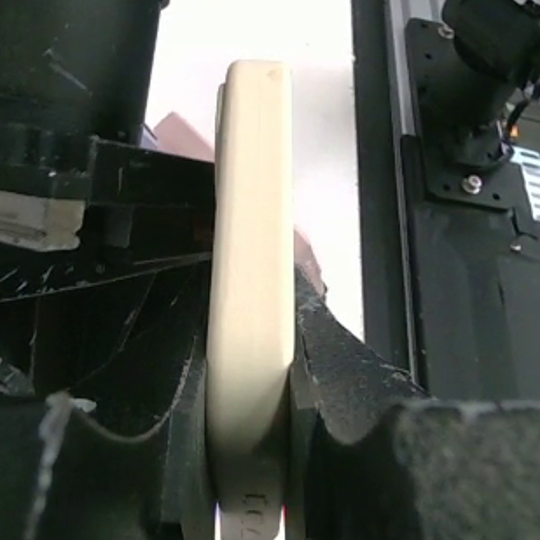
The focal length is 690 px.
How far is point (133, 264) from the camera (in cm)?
13.5
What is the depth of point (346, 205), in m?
0.486
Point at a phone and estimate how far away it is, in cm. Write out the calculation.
Pixel: (256, 294)
Edge pixels: (208, 320), (294, 320)
Apparent size = 294 − 208 = 86 px
Real size ≈ 1.2 cm
Distance = focal length × real size ÷ apparent size = 690 × 1.2 ÷ 86 = 9.6 cm
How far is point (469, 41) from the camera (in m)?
0.477
